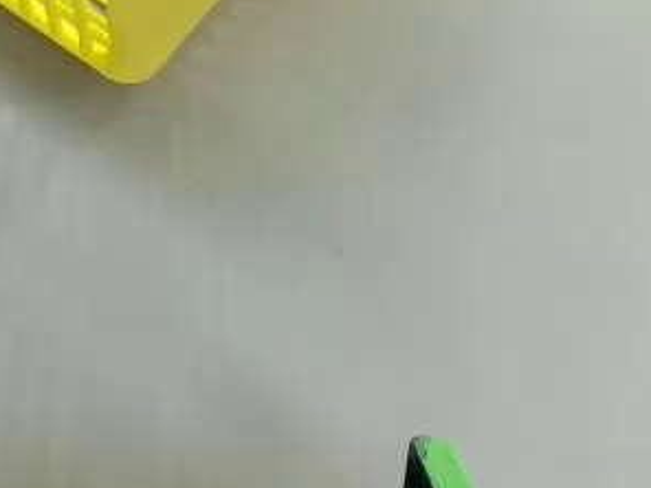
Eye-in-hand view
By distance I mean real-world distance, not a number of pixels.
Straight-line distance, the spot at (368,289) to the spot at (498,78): 8.8 cm.
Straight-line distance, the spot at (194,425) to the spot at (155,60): 11.3 cm.
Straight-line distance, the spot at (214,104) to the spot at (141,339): 8.1 cm.
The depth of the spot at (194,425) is 24.5 cm.
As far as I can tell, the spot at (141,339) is 24.6 cm from the camera.
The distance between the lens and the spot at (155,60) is 23.0 cm.
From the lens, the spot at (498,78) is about 27.6 cm away.
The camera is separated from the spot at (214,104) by 26.1 cm.
